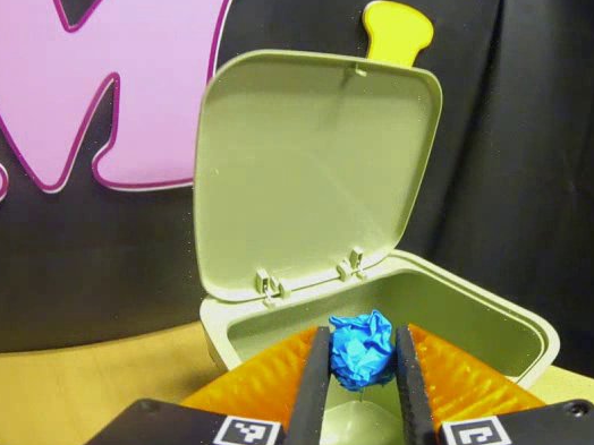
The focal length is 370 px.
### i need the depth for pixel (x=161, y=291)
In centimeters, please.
About 46.8 centimeters.

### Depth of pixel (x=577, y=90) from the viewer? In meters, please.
About 0.558 meters.

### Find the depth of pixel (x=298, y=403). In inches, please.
About 3.6 inches.

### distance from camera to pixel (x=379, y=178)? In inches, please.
About 11.1 inches.

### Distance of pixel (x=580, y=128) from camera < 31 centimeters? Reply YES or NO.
NO.

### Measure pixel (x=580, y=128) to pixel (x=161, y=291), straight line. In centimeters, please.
About 85.9 centimeters.

